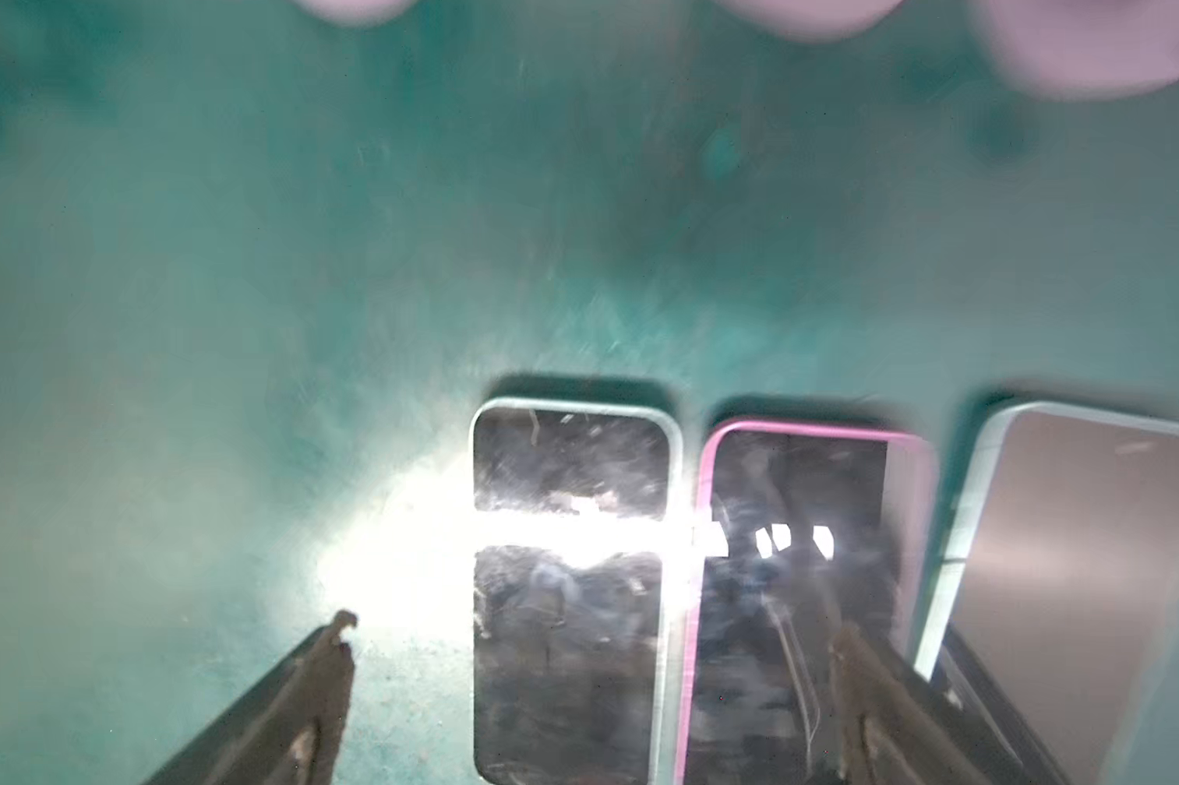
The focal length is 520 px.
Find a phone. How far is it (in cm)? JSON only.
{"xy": [813, 496], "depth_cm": 17.5}
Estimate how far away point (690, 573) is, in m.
0.189
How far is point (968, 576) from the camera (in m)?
0.175
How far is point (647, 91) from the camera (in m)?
0.168
